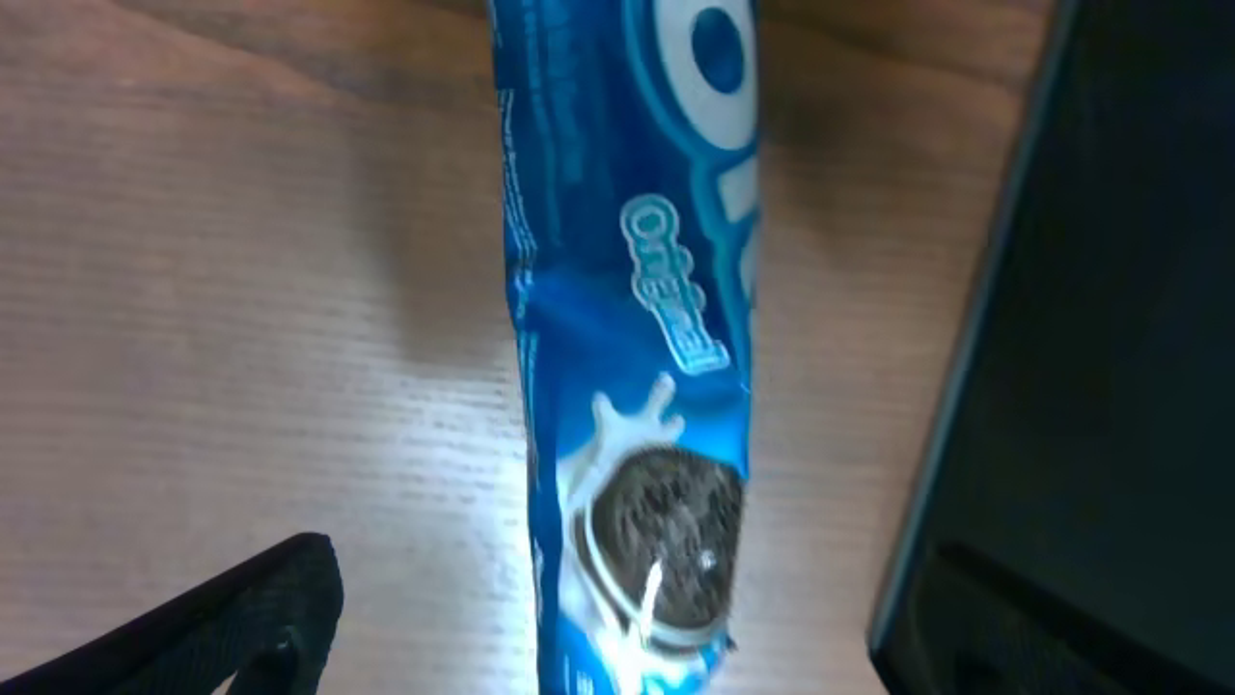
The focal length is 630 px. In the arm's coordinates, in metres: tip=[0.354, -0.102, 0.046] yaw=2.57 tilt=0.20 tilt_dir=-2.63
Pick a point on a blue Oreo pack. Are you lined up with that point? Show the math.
Blue Oreo pack: at (628, 74)
Where the gripper would land: (607, 502)
Offset right in the image ≈ 0.003 m
Offset up in the image ≈ 0.072 m
Image right, in the arm's axes = (cos(yaw), sin(yaw)) = (cos(2.57), sin(2.57)) = (-0.841, 0.541)
Image up, in the arm's axes = (-sin(yaw), cos(yaw)) = (-0.541, -0.841)
Move = offset right × image right + offset up × image up = 0.003 × (-0.841, 0.541) + 0.072 × (-0.541, -0.841) = (-0.041, -0.059) m
Goal = tip + move = (0.354, -0.102) + (-0.041, -0.059) = (0.313, -0.161) m
Distance to move = √((-0.041)² + (-0.059)²) = 0.072 m
Lined up (within 0.02 m)? 0.072 ≥ 0.02, so no
